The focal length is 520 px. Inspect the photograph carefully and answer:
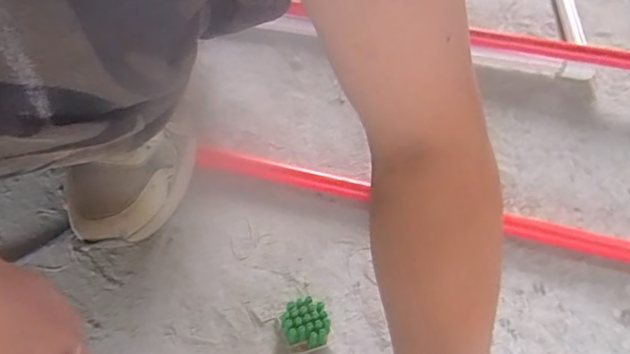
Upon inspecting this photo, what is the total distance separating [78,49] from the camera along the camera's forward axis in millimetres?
136

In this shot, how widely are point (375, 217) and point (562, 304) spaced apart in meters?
0.232

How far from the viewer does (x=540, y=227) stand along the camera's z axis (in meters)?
0.538

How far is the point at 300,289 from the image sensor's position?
1.556 ft

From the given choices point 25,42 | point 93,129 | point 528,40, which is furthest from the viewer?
point 528,40

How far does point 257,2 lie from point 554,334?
0.403 m

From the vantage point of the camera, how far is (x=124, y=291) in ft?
1.494

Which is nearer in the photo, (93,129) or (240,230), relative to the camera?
(93,129)

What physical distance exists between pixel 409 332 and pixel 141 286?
0.244 meters

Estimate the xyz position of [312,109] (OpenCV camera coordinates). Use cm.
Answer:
(-0.5, -7.9, 61.1)

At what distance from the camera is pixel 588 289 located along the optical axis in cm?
50.8

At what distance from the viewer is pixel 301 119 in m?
0.603

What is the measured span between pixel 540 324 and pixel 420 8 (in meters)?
0.345

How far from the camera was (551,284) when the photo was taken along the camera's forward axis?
50.6 cm

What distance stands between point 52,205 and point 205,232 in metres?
0.161

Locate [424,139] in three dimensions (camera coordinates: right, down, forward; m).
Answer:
(0.063, -0.022, 0.312)

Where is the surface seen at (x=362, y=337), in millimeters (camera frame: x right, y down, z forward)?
(40, 138, 455)

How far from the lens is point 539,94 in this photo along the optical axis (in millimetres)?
659

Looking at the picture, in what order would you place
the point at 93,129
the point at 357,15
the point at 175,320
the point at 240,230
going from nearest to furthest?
the point at 93,129
the point at 357,15
the point at 175,320
the point at 240,230

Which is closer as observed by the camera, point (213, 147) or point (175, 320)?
point (175, 320)

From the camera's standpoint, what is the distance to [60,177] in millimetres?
517
